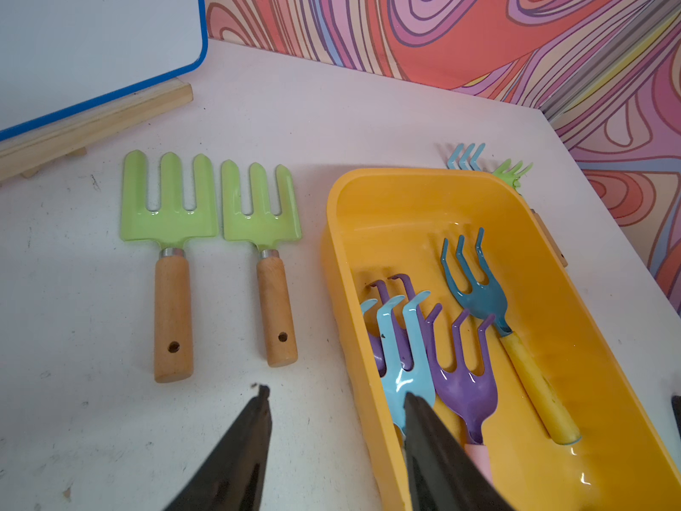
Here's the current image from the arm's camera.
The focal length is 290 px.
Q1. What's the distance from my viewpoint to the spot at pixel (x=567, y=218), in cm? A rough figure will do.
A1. The distance from the camera to the spot at pixel (x=567, y=218) is 49 cm.

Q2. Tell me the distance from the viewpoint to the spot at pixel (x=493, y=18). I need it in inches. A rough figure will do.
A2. The spot at pixel (x=493, y=18) has a depth from the camera of 19 in.

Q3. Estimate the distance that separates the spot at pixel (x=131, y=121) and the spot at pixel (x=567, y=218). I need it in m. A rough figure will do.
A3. The Euclidean distance from the spot at pixel (x=131, y=121) to the spot at pixel (x=567, y=218) measures 0.61 m.

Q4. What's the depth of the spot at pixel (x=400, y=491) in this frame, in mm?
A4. In camera coordinates, the spot at pixel (x=400, y=491) has a depth of 154 mm.

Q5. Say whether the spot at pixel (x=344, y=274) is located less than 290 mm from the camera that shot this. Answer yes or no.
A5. yes

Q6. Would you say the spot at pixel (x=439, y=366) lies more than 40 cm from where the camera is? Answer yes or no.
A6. no

